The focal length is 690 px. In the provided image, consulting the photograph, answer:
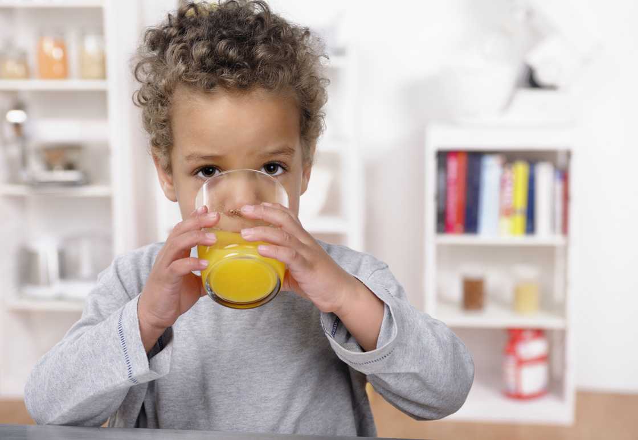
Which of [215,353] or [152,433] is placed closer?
[152,433]

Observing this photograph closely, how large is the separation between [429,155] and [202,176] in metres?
1.59

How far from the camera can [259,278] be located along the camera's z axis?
729 millimetres

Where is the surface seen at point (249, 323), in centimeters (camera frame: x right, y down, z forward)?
(-10, 15, 102)

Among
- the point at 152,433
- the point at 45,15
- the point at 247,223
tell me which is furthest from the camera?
the point at 45,15

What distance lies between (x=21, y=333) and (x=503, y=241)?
1974mm

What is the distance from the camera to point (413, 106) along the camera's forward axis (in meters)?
2.72

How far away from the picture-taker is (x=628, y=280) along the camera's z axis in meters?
2.70

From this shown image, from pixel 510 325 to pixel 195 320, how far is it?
1.67m

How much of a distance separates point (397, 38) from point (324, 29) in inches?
15.6

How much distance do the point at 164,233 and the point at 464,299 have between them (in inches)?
44.1

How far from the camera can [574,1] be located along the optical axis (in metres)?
2.58

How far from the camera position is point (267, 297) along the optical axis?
76 cm

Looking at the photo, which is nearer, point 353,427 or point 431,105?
point 353,427

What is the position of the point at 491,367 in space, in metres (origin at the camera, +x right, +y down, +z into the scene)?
(0.71, 0.61, 2.83)

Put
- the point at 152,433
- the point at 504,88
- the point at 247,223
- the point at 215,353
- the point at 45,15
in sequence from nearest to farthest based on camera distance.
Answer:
1. the point at 152,433
2. the point at 247,223
3. the point at 215,353
4. the point at 504,88
5. the point at 45,15

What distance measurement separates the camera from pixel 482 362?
2.84m

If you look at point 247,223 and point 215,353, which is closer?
point 247,223

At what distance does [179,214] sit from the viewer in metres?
2.51

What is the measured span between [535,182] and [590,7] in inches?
29.0

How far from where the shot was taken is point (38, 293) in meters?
2.68

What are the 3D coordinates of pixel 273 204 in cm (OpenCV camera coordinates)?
(-5, -2, 73)

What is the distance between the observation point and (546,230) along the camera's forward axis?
7.97 ft
